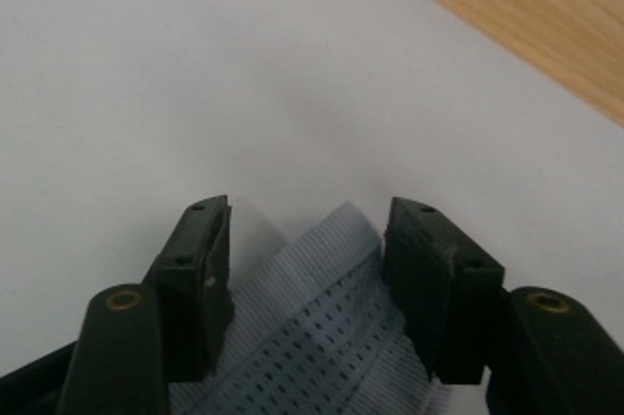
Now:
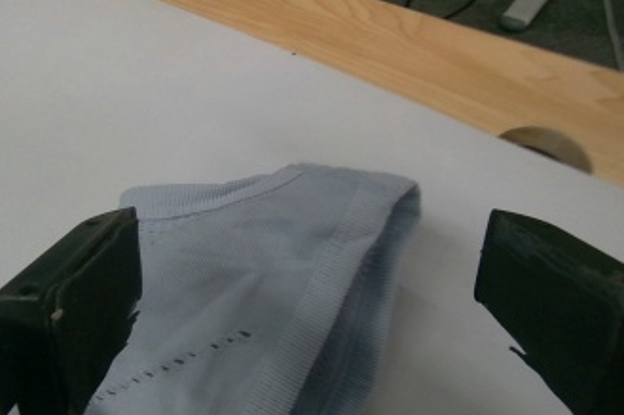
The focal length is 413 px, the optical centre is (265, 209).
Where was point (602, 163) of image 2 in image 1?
out of view
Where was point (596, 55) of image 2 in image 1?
out of view
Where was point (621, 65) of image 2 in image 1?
out of view
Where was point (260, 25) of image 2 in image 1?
[620, 110]
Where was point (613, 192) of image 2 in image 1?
out of view
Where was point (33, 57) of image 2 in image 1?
[180, 81]
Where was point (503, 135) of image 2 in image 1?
out of view
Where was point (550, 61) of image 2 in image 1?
out of view
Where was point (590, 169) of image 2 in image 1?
out of view
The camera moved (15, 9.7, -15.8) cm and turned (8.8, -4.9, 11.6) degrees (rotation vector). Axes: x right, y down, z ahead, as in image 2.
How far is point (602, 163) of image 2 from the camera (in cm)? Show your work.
Same point in image 1: out of view, so can't triangulate
Estimated depth: about 21.6 cm
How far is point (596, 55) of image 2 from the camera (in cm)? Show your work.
Same point in image 1: out of view, so can't triangulate
Estimated depth: about 103.1 cm
